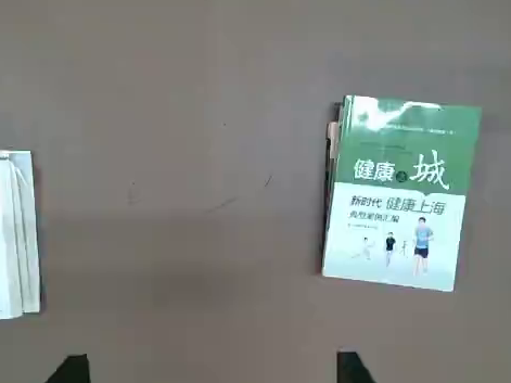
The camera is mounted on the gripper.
Q1. What's the actual width across the book at (x=398, y=176) (millimetres)? A rough figure will do. Number only.
A1. 175

Q2. From the camera, how far is the book at (x=398, y=176) (millimetres)? A rough figure will do. Number only.
A2. 543

